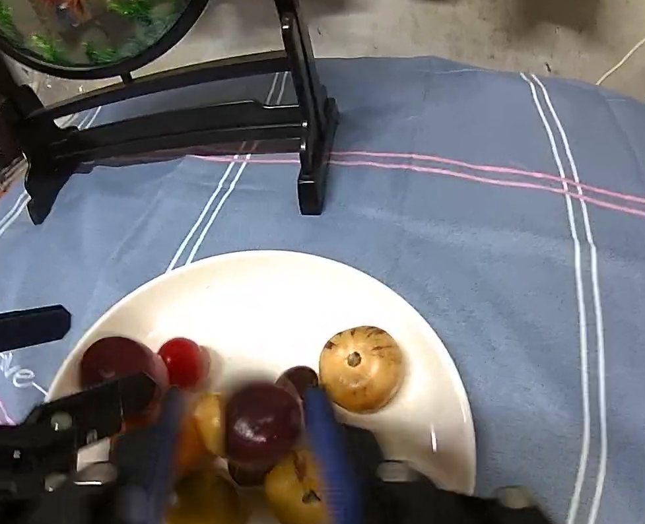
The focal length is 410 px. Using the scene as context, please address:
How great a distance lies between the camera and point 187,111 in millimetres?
362

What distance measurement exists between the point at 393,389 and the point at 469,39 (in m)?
0.893

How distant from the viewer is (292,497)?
6.45 inches

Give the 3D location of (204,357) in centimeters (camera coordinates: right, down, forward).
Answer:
(-7.1, 5.8, 23.6)

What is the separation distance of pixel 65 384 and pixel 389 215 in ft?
0.860

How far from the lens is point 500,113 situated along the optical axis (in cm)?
35.5

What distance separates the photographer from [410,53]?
87.8 centimetres

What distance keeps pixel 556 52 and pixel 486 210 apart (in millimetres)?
769

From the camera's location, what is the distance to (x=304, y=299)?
250 millimetres

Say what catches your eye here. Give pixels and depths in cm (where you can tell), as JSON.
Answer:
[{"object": "smaller dark plum", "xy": [263, 424], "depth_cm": 17.7}, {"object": "large dark red plum", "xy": [119, 363]}, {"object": "white plate", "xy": [450, 391], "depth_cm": 19.0}, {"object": "black stand", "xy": [311, 160], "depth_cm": 32.4}]

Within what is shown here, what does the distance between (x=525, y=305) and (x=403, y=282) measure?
85 mm

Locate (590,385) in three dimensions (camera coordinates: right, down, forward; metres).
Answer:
(0.163, 0.066, 0.195)

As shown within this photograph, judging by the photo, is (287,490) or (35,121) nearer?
(287,490)

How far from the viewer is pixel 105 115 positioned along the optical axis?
51.8 centimetres

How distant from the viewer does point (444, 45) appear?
2.732ft

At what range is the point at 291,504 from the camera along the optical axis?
6.41 inches

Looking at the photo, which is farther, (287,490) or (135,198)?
(135,198)

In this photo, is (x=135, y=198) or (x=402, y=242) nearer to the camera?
(x=402, y=242)
